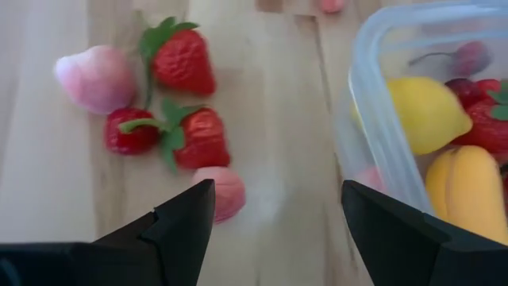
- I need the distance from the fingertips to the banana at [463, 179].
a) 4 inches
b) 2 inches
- a)
